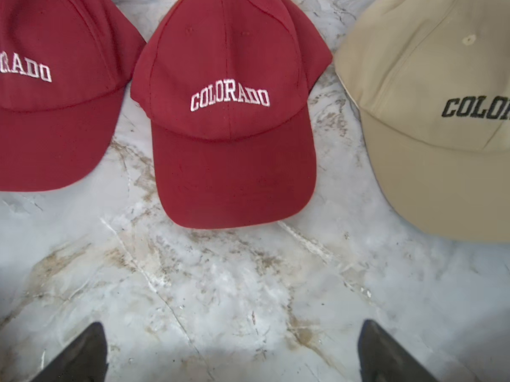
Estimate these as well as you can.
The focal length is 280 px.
<question>If the wrist rolled 180 degrees so the camera is upside down, would the tan cap located at (450, 54) show up to the right or left of the red cap located at (51, 45)?</question>
<answer>left</answer>
<question>A mislabeled point sits on the red cap located at (51, 45) although it was supposed to mark the tan cap located at (450, 54). Is the mistake an offset to the left or right?</question>
<answer>left</answer>
